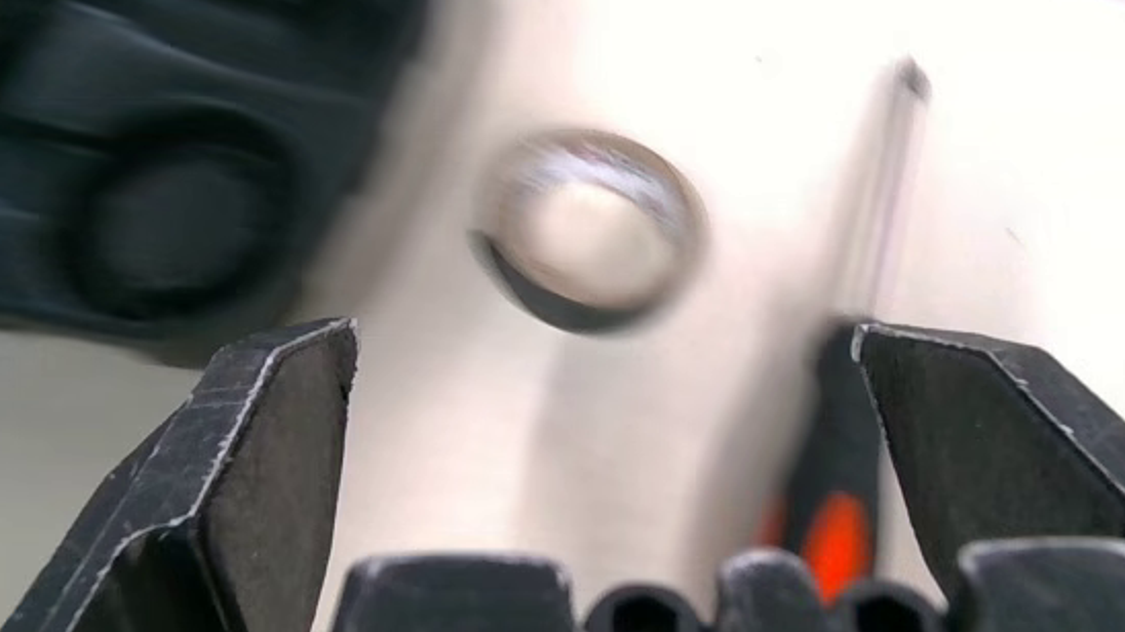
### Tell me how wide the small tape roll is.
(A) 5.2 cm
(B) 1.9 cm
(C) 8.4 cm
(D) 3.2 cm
(A) 5.2 cm

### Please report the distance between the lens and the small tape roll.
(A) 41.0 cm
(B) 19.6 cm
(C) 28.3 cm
(B) 19.6 cm

